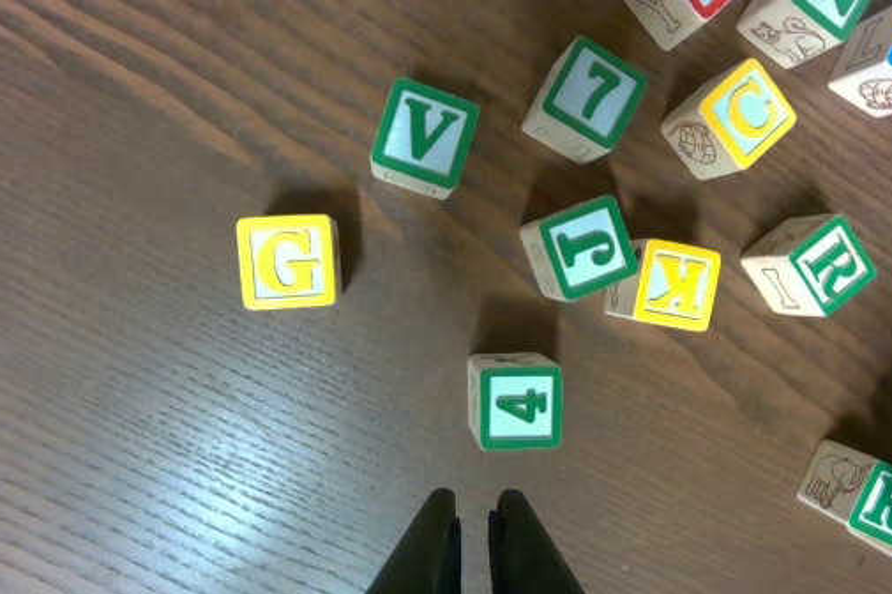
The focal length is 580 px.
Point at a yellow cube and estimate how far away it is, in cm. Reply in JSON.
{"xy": [665, 297], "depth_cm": 21.0}
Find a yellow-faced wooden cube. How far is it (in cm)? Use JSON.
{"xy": [287, 244], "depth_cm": 18.8}
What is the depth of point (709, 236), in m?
0.242
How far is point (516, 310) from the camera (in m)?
0.233
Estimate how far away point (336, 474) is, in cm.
22.9
